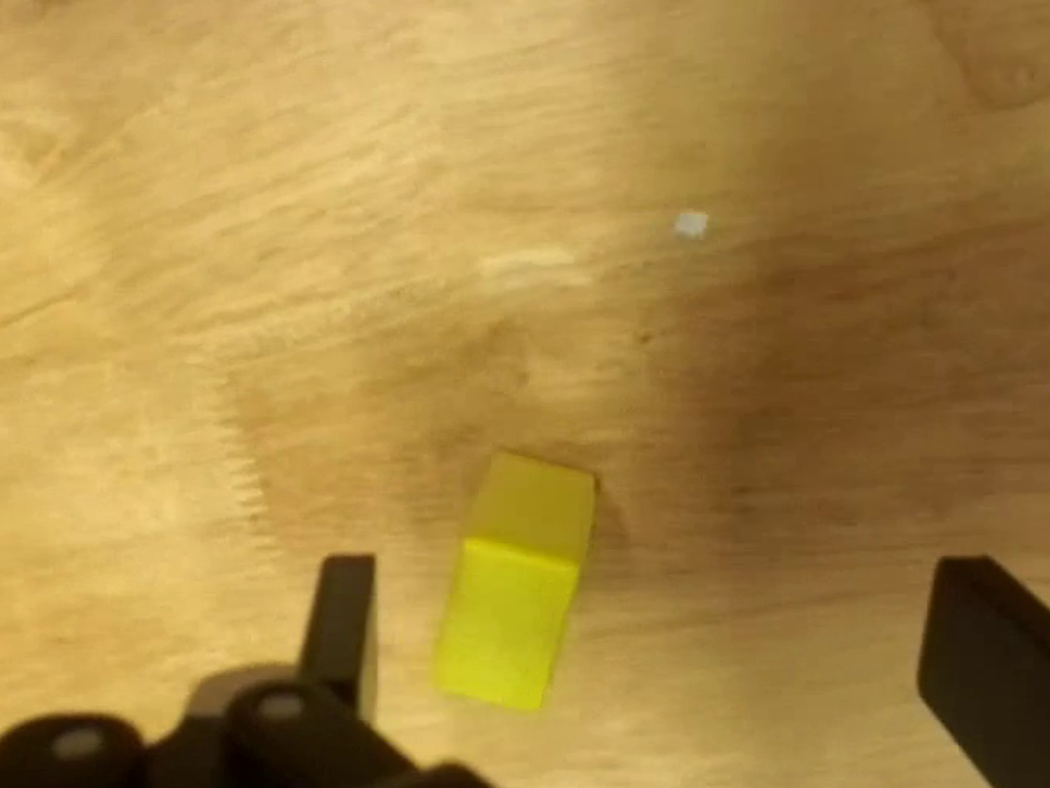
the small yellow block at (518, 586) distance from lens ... 18 cm
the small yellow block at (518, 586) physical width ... 2 cm
